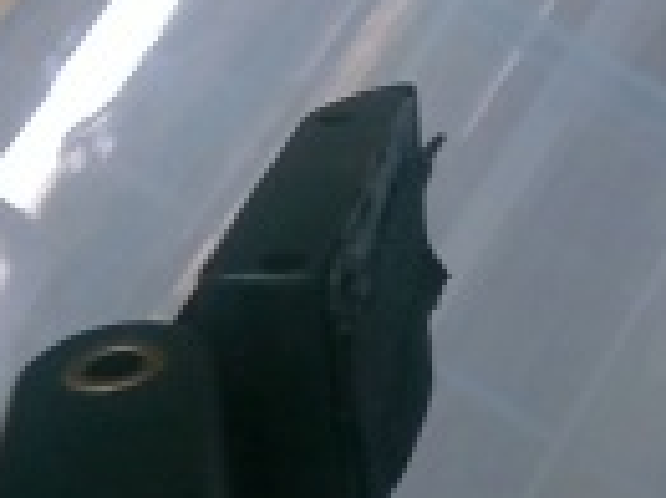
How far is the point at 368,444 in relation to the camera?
86mm

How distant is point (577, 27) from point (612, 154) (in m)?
0.044

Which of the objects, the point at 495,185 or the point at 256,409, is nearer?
the point at 256,409

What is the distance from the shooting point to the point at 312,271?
0.082 meters

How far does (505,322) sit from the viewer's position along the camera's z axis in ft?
1.034

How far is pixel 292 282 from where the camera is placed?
81mm

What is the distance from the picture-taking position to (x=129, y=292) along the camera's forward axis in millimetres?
335

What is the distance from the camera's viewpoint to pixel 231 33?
35.3 centimetres

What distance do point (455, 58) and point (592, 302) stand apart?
87 millimetres

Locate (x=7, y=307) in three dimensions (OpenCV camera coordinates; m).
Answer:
(-0.088, 0.016, 0.339)

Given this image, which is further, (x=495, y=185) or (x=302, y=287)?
(x=495, y=185)

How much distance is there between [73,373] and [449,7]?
11.10 inches

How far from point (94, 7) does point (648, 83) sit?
0.173 metres

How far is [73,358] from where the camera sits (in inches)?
3.20

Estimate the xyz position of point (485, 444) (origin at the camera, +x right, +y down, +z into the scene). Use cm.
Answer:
(4.3, 5.4, 30.7)

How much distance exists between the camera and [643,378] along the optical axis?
0.998 feet

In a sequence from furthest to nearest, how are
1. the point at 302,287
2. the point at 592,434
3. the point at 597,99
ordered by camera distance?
the point at 597,99 > the point at 592,434 > the point at 302,287

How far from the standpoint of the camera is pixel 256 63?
0.349 m

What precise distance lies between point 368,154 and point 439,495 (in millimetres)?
221

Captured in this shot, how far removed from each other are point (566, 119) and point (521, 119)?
0.55 inches

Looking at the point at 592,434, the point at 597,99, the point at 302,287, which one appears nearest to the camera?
the point at 302,287

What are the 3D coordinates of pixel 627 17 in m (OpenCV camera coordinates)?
(0.092, -0.073, 0.334)

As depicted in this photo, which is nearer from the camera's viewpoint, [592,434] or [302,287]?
[302,287]
